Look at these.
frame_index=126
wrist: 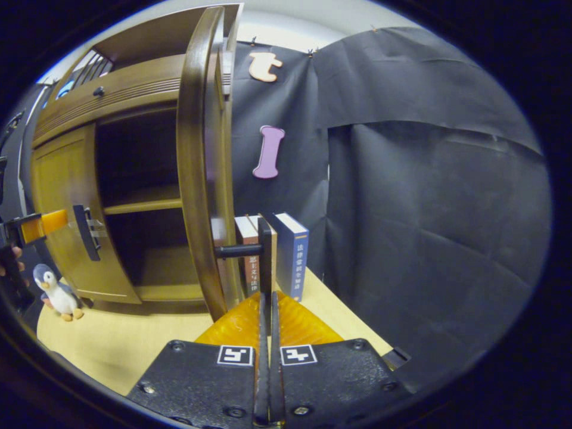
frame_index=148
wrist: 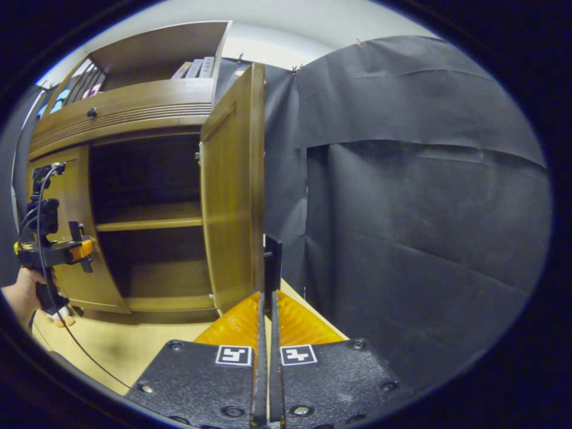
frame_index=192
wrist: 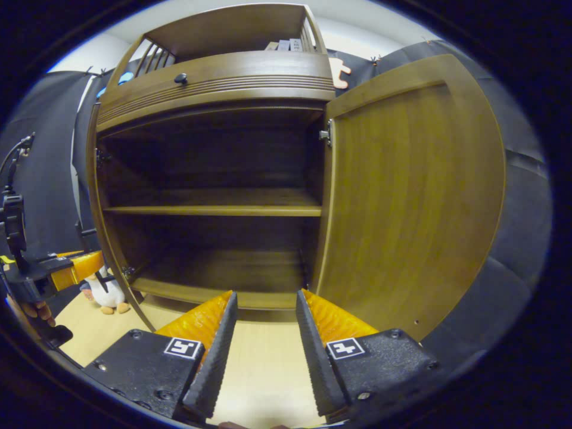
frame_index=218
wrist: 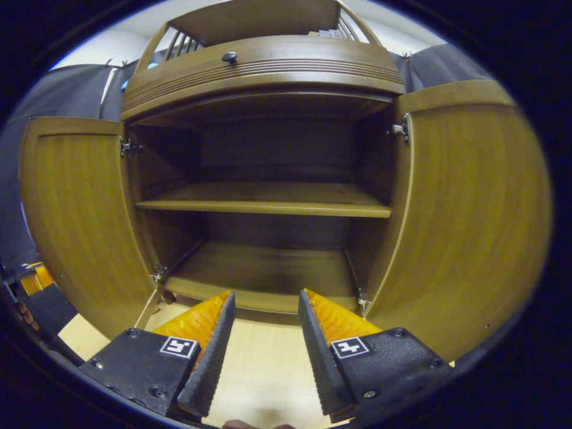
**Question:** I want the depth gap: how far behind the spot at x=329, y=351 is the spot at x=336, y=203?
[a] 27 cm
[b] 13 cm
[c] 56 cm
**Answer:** a

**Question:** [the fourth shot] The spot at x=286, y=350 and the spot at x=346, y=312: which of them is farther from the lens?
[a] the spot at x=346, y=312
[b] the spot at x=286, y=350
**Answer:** b

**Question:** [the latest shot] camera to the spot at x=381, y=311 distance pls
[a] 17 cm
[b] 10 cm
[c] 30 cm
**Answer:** c

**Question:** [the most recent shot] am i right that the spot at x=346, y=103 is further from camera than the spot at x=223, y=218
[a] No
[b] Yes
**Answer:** a

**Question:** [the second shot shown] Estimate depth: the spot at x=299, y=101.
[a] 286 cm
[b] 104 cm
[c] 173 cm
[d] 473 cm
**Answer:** b

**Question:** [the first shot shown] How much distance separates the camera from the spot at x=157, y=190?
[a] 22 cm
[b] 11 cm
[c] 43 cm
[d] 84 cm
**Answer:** c

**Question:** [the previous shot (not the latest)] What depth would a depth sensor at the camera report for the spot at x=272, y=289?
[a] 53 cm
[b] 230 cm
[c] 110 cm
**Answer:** a

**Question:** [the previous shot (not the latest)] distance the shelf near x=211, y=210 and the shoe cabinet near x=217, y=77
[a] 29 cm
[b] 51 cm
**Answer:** a

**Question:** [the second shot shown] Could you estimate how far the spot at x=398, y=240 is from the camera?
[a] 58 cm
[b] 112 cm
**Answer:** a

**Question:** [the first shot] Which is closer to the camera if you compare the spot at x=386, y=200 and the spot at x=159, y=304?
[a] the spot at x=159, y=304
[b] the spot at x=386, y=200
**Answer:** a

